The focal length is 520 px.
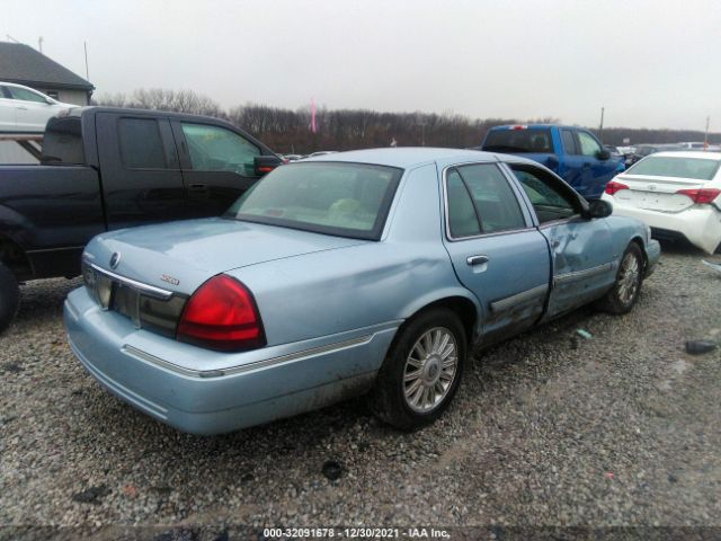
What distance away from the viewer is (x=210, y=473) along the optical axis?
8.04 feet

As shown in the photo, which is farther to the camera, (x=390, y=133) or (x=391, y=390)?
(x=390, y=133)

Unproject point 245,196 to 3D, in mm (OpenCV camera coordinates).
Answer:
(-785, -502, 3551)

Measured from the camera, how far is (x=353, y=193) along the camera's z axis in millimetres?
3002

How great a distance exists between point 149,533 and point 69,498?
0.45m

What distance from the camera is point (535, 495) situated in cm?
236

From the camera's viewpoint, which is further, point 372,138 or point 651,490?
point 372,138

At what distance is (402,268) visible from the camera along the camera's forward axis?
8.39 ft

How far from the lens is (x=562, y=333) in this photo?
14.3 ft

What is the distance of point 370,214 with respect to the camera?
279cm

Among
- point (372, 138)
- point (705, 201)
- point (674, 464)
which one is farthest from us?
point (372, 138)

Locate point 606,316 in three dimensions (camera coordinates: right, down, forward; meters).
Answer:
(2.24, 0.41, 4.75)

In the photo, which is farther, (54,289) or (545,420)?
(54,289)

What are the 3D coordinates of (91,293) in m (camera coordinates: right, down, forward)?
(-1.44, 0.12, 2.79)

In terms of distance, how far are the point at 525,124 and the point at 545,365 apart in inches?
304

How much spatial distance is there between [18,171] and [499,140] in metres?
8.72

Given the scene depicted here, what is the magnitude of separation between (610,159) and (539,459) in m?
9.73

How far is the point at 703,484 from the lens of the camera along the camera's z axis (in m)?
2.46

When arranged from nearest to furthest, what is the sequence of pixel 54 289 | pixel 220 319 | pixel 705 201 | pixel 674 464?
pixel 220 319, pixel 674 464, pixel 54 289, pixel 705 201

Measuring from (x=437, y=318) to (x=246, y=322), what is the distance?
1.09 meters

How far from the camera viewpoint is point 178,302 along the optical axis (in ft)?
7.11

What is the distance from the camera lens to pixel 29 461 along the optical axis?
8.16 feet

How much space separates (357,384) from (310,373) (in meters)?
0.32
